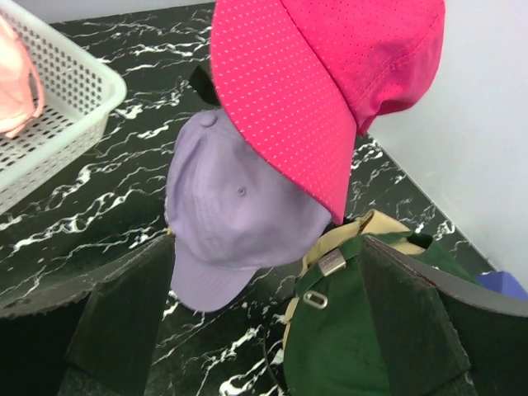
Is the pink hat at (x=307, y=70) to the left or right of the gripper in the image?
right
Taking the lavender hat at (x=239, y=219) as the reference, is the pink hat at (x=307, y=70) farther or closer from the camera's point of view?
closer
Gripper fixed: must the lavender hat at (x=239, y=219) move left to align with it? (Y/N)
N.
